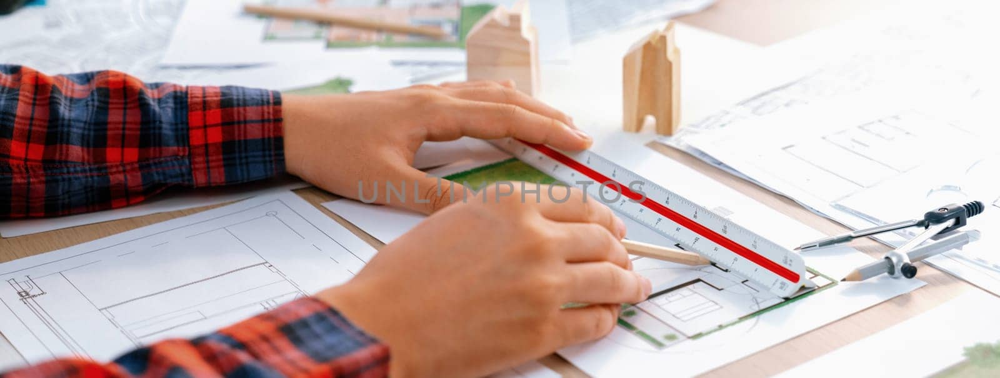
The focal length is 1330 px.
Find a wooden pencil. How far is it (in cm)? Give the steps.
Pixel: (664, 253)
Edge pixels: (622, 244), (711, 262)
Apparent size = sqrt((711 - 622)**2 + (262 - 244)**2) = 91 px
Real size ~ 5.4 cm
Distance from the camera = focal length * real size / apparent size = 1330 * 5.4 / 91 = 78.9 cm
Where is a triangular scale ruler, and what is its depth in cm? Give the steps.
Pixel: (670, 216)
Edge pixels: (493, 141), (811, 282)
Apparent size = sqrt((811 - 493)**2 + (282 - 141)**2) = 348 px
Real size ~ 21.6 cm
Distance from the camera = focal length * real size / apparent size = 1330 * 21.6 / 348 = 82.6 cm
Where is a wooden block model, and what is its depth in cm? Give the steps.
Pixel: (653, 82)
Edge pixels: (656, 132), (657, 30)
Apparent size = sqrt((657 - 656)**2 + (132 - 30)**2) = 102 px
Real size ~ 7.6 cm
Distance from the camera = focal length * real size / apparent size = 1330 * 7.6 / 102 = 99.1 cm
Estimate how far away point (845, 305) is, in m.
0.752
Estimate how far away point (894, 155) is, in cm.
92.2
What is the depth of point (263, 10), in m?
1.279
